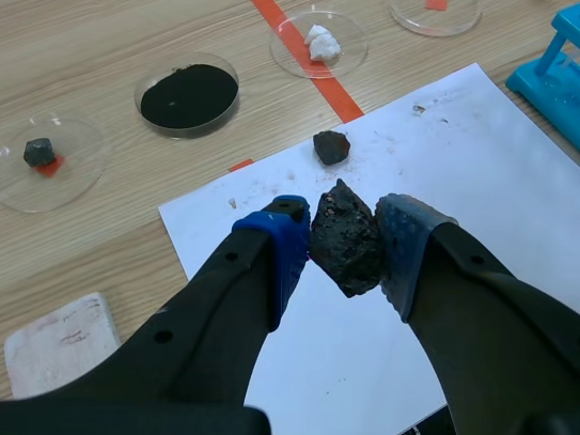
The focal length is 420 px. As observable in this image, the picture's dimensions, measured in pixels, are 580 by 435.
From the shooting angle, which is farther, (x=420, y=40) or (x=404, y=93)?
(x=420, y=40)

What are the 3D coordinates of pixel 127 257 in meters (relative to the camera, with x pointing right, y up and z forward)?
(-0.113, -0.027, 0.295)

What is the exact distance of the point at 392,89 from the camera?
35.8 cm

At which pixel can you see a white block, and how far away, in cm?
[60,341], 25.4 cm

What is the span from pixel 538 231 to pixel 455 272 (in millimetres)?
233

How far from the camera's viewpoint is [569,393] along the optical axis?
0.215 ft

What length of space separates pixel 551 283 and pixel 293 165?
19.8 centimetres

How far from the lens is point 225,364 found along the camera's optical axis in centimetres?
9.0

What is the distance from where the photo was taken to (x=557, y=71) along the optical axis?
0.34 meters

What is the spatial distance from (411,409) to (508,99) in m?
0.26

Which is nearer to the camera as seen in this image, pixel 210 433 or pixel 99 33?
pixel 210 433

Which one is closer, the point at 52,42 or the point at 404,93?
the point at 404,93

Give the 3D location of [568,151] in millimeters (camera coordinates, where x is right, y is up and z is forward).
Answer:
(218, 52, 318)

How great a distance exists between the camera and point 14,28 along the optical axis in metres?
0.42

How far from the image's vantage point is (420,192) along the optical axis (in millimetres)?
308

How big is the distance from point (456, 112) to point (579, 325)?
300mm

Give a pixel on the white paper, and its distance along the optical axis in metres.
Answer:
[460, 165], 0.318 metres

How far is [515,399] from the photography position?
78mm

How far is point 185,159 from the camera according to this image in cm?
33.2
